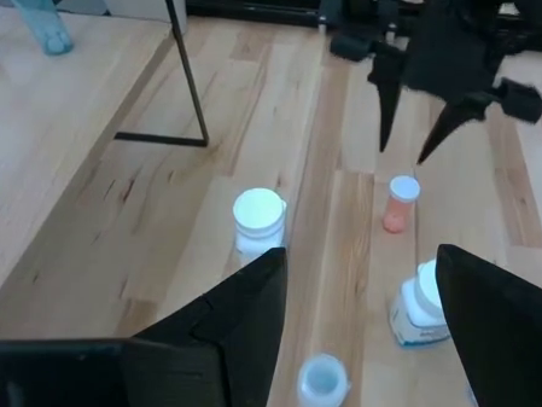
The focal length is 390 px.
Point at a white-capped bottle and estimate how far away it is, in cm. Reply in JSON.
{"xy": [257, 211], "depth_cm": 29.7}
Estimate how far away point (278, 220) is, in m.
0.30
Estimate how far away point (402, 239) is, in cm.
38.7
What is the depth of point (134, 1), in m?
0.49
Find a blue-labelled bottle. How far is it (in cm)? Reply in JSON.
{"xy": [425, 303], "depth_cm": 26.7}
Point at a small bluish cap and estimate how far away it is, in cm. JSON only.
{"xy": [321, 377], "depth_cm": 25.0}
